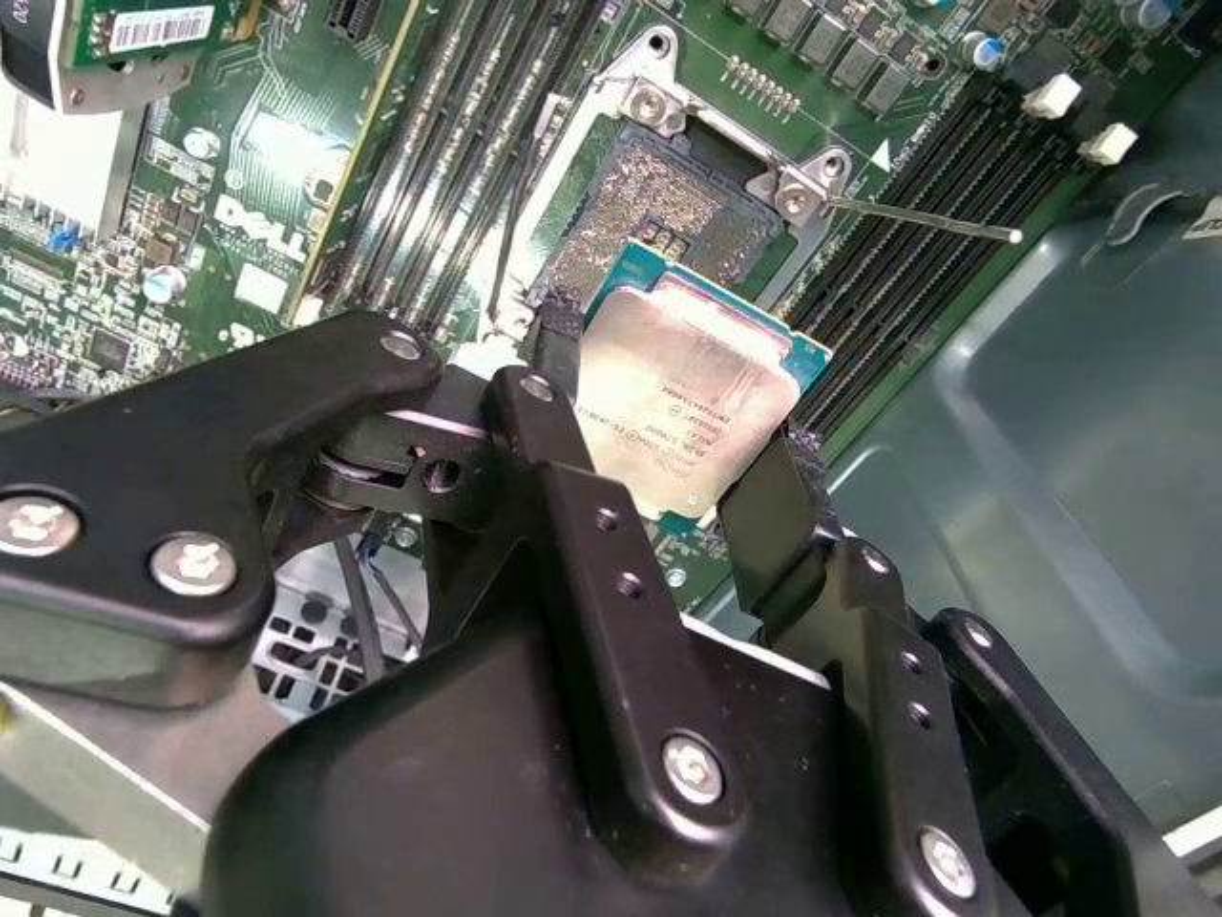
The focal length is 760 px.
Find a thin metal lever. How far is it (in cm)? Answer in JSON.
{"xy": [938, 220], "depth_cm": 15.9}
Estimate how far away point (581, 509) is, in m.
0.085
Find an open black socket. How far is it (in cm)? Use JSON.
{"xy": [673, 209], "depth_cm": 20.7}
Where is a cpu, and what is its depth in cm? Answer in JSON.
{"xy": [688, 398], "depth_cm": 14.3}
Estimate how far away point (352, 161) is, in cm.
17.3
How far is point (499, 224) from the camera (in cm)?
21.1
